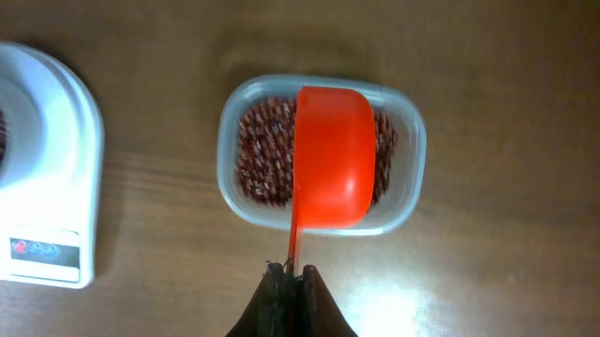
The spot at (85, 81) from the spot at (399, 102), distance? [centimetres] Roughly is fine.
30 centimeters

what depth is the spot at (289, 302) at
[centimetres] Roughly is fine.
7 centimeters

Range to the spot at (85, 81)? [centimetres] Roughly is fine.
30 centimeters

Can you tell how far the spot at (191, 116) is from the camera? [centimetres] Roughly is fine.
30 centimeters

